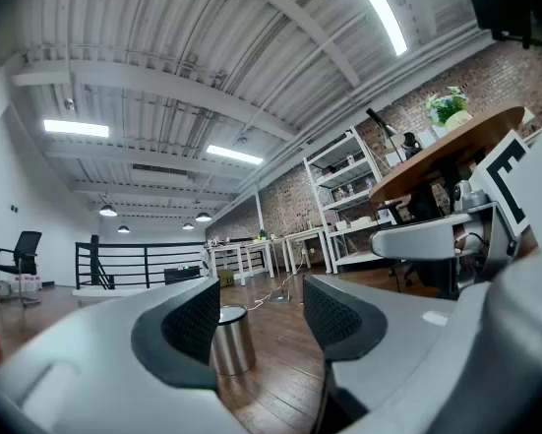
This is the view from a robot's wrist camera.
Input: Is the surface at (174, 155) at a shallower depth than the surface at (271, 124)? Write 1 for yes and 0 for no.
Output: 0
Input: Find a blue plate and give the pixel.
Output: The camera can't see the blue plate from here.
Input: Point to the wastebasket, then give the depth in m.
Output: (233, 341), 0.50 m
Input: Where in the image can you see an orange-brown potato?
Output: No orange-brown potato in view, so I can't say.
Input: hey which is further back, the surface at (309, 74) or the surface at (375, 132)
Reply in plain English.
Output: The surface at (375, 132) is deeper.
